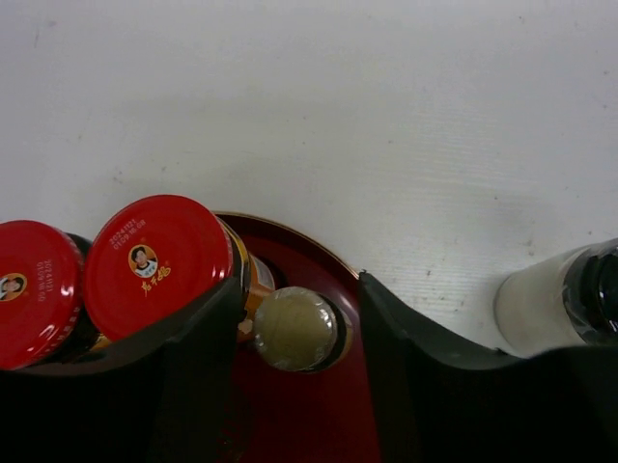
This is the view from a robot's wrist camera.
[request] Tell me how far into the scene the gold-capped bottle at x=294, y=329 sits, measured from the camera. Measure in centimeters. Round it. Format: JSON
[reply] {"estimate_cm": 13}
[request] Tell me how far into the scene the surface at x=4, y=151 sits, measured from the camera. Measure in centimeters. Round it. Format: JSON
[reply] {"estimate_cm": 35}
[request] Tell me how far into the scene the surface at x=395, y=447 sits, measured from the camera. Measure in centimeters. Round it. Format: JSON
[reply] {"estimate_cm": 8}
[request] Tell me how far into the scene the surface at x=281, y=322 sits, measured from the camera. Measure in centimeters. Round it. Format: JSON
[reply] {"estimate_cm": 13}
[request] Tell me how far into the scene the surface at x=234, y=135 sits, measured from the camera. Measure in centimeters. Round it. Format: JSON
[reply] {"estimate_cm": 33}
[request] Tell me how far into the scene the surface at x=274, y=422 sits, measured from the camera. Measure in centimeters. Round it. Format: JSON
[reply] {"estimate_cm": 26}
